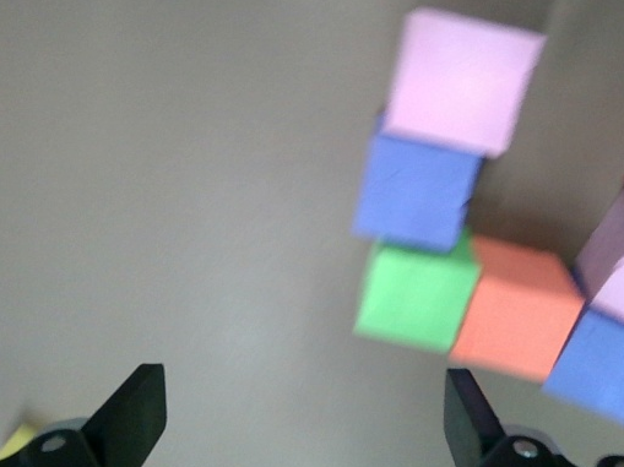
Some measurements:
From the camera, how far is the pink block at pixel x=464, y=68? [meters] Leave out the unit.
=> 0.235
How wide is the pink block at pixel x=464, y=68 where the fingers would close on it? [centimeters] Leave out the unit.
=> 6.5
